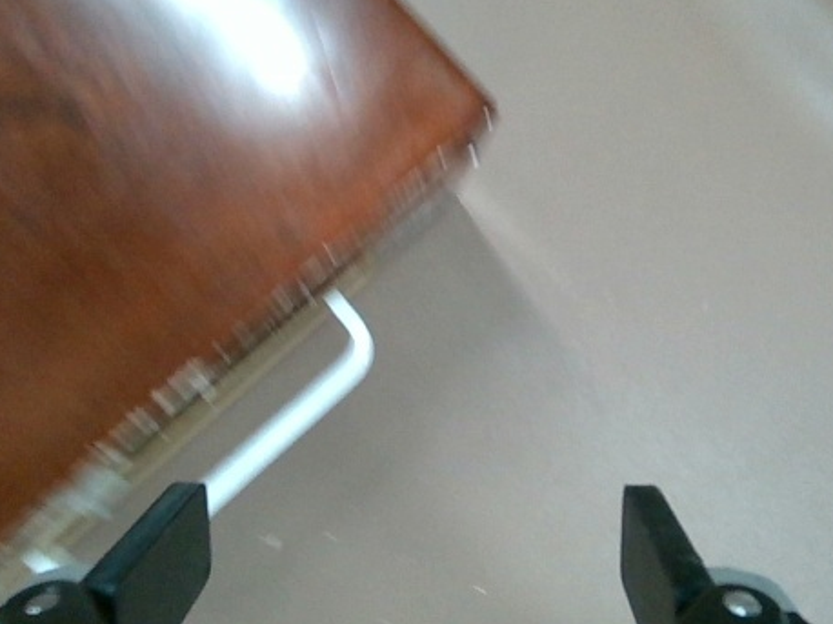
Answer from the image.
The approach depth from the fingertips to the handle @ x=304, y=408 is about 279 millimetres.
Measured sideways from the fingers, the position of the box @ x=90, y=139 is 118 millimetres left.
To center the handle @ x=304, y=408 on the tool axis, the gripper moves 88 millimetres left and 60 millimetres down.
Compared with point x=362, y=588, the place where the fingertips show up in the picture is higher.
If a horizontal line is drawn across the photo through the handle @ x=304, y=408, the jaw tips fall below it.
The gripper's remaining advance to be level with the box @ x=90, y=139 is 88 millimetres.
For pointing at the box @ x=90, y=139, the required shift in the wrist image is up.
